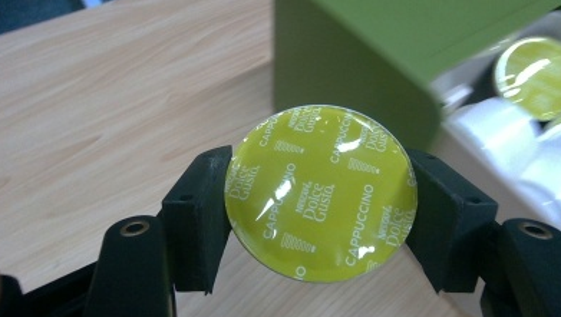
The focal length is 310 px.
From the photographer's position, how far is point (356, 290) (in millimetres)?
208

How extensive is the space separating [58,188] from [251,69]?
200mm

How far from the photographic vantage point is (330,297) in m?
0.205

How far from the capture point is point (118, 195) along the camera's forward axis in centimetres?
24.3

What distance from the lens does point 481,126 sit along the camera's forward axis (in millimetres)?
152

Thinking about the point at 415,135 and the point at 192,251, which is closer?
the point at 192,251

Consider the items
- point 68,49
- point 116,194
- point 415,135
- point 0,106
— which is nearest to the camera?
point 415,135

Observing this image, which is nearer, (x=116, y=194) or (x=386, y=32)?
(x=386, y=32)

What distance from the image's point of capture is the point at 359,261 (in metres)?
0.069

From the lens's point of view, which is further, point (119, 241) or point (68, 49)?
point (68, 49)

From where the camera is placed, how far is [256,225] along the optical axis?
0.074 m

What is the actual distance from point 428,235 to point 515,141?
112mm

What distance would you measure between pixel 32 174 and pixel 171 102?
125 millimetres

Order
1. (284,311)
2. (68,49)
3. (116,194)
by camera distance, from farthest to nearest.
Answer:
1. (68,49)
2. (116,194)
3. (284,311)

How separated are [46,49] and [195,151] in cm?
21.9

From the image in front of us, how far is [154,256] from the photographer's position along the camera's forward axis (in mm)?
58

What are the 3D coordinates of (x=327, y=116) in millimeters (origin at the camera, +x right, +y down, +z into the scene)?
(12, -11, 82)

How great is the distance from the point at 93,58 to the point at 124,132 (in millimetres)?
113

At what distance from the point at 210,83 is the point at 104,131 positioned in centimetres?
10.5

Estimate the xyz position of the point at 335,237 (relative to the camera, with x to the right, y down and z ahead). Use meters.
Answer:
(0.012, 0.018, 0.070)

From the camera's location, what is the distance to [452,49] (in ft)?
0.482

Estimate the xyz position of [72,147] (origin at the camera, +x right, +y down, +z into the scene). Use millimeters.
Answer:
(-177, -10, 267)

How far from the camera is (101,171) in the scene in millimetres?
255
